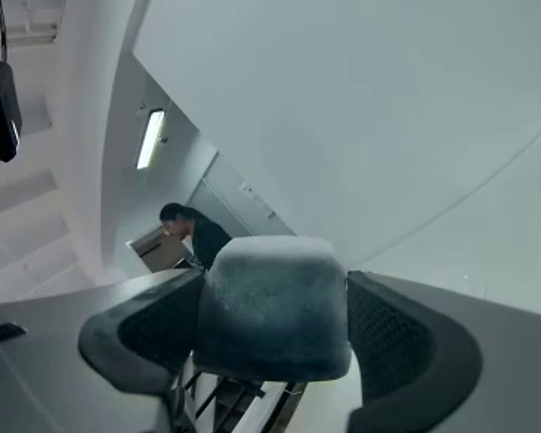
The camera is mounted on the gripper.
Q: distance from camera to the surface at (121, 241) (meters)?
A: It's 4.42 meters away.
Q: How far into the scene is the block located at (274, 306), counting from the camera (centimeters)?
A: Roughly 9 centimeters from the viewpoint.
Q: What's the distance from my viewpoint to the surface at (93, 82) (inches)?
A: It's roughly 40 inches from the lens.
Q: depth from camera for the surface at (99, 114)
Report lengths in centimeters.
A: Somewhere near 111 centimeters.
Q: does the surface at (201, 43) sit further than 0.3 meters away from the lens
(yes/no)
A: yes
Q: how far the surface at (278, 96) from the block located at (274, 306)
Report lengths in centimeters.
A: Straight line: 64 centimeters.
